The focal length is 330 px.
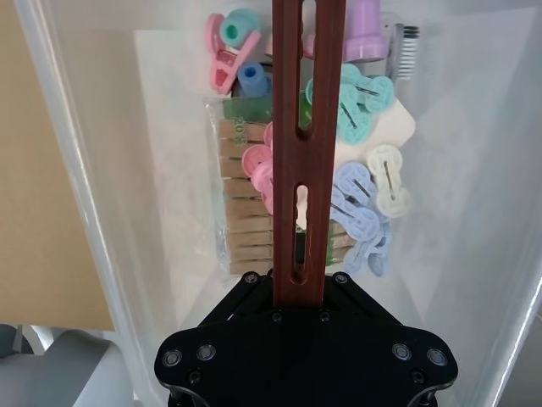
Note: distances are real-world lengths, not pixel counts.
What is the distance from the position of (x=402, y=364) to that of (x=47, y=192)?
40.4 cm

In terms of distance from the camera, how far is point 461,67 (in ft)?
0.88

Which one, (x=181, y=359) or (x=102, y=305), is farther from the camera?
(x=102, y=305)

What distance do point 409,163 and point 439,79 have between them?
0.07m

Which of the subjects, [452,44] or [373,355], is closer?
[373,355]

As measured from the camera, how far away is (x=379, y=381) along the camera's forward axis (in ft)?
0.33

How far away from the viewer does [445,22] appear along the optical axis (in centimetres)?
25.4

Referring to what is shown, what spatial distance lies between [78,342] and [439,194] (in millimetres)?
550

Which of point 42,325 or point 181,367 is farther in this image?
point 42,325

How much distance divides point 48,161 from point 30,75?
88 mm

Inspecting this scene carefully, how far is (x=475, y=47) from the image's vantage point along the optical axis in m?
0.26

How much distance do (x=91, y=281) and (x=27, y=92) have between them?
238 millimetres

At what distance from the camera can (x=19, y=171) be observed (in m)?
0.36

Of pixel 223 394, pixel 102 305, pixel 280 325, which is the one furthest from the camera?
pixel 102 305

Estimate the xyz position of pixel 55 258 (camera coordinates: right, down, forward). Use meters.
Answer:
(-0.271, 0.069, 0.417)

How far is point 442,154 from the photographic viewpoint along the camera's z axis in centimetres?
30.0

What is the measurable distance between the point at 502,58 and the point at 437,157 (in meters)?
0.09

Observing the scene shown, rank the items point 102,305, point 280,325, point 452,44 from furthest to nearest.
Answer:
1. point 102,305
2. point 452,44
3. point 280,325

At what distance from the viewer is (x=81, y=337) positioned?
1.716 feet

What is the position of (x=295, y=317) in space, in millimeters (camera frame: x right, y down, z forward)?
(10, 42, 122)

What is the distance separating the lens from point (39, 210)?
0.39m

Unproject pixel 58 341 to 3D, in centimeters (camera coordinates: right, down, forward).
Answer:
(-32.7, 21.4, 51.1)

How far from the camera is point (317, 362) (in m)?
0.10
